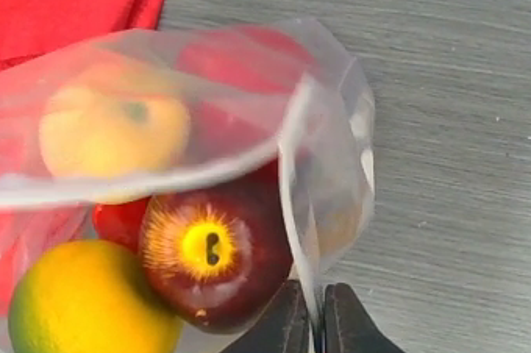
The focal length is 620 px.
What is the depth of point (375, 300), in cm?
35.0
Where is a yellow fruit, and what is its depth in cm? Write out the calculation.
Location: (91, 330)
Opposite edges: (8, 316), (175, 316)
Span in pixels = 175 - 8 = 167 px
True span ≈ 6.7 cm
Distance from the camera = focal length · true span / span in pixels = 620 · 6.7 / 167 = 24.9 cm
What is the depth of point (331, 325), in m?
0.113
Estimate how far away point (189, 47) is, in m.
0.353
